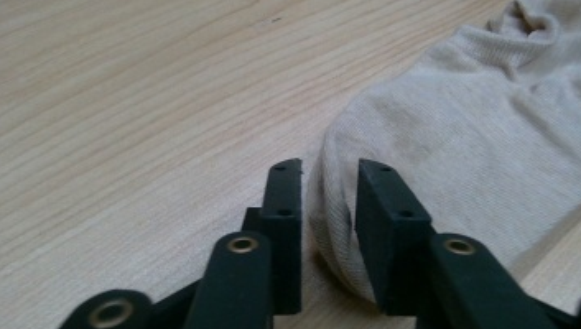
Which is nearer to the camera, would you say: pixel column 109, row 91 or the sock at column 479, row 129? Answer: sock at column 479, row 129
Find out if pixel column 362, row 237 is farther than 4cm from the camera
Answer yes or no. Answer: yes
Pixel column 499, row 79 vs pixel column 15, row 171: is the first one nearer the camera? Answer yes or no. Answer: no
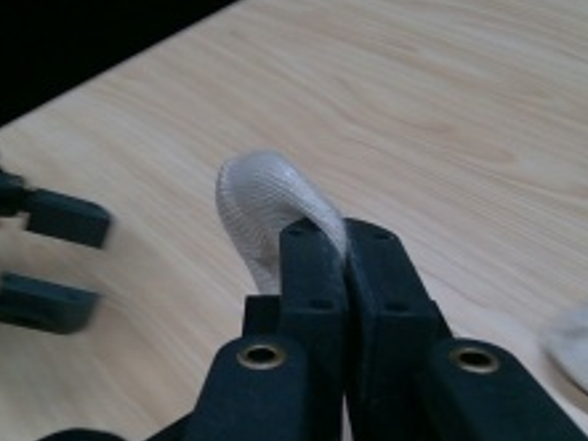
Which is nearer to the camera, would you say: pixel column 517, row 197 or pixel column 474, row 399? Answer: pixel column 474, row 399
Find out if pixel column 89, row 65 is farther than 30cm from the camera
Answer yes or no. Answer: yes
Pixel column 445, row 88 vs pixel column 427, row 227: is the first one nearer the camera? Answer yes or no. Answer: no
